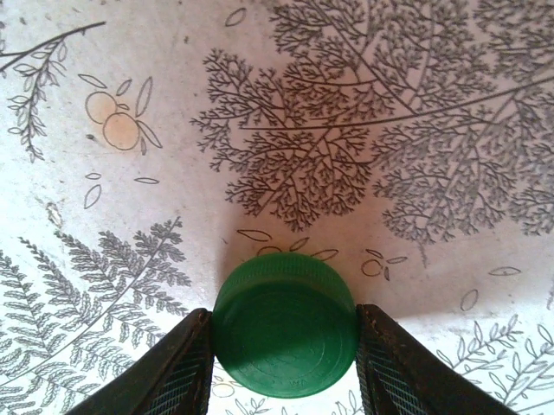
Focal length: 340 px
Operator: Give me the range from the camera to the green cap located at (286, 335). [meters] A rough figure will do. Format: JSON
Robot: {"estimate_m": 0.09}
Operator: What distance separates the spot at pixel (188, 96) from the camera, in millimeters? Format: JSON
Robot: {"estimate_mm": 83}
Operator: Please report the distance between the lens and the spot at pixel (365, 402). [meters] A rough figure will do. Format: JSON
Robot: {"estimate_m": 0.09}
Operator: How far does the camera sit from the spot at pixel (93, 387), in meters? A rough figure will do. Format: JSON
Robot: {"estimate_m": 0.12}
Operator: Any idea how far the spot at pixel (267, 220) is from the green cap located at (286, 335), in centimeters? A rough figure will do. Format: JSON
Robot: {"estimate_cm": 3}
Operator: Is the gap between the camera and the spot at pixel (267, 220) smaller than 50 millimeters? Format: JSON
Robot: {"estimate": false}
